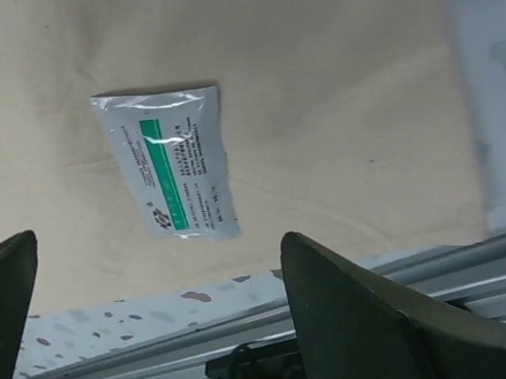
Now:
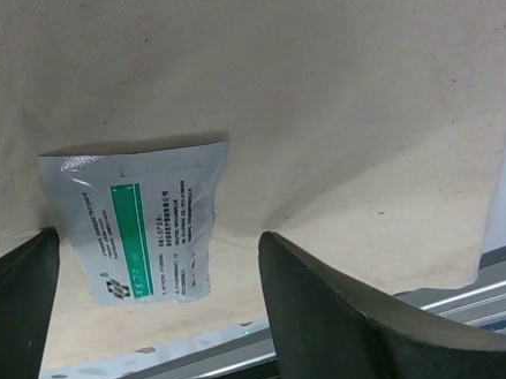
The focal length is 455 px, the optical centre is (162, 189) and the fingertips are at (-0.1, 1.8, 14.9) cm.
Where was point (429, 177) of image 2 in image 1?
[404, 124]
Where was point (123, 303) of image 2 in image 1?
[169, 236]
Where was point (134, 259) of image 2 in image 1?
[166, 187]
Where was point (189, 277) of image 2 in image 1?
[213, 209]
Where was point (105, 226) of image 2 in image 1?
[141, 156]
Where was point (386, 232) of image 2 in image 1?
[384, 182]
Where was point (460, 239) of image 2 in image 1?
[458, 193]
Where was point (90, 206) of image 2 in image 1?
[128, 138]
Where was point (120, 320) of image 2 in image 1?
[171, 255]
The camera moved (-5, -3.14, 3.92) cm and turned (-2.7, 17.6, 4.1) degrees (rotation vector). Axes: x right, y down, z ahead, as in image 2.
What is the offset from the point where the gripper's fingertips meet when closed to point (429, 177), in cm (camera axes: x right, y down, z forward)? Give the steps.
Same point in image 1: (404, 124)
Lens distortion: small
Corrected for the turn = (404, 124) rotated by (2.7, -17.6, -4.1) degrees = (242, 99)
Parallax in x = 242 − 429 = -187 px
Pixels from centre = 242 − 162 = 80 px
Depth = (focal length × move right − pixels from centre × move ahead) ÷ parallax = (455 × (-5) − 80 × 3.92) ÷ (-187) = (-2275 − 313.6) ÷ (-187) = -2588.6 ÷ (-187) = 13.8 cm
Right of the camera ≈ 8.2 cm
Down from the camera ≈ -0.3 cm
Offset = (right, down, depth) − fingertips = (8.2, -0.3, 13.8) − (-0.1, 1.8, 14.9) = (8.3, -2.1, -1.1) cm
Between the fingers? no
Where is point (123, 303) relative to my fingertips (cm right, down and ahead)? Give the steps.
Same point in image 1: (169, 236)
Lens distortion: small
Corrected for the turn = (169, 236) rotated by (2.7, -17.6, -4.1) degrees = (28, 220)
Parallax in x = 28 − 123 = -95 px
Pixels from centre = 28 − 162 = -134 px
Depth = (focal length × move right − pixels from centre × move ahead) ÷ parallax = (455 × (-5) − (-134) × 3.92) ÷ (-95) = (-2275 − (-525.28)) ÷ (-95) = -1749.72 ÷ (-95) = 18.4 cm
Right of the camera = (x − centre x) × depth ÷ focal length = (123 − 162) × 18.4 ÷ 455 = -1.6 cm
Down from the camera = (y − centre y) × depth ÷ focal length = (303 − 189) × 18.4 ÷ 455 = 4.6 cm
Offset = (right, down, depth) − fingertips = (-1.6, 4.6, 18.4) − (-0.1, 1.8, 14.9) = (-1.5, 2.8, 3.5) cm
Between the fingers? no
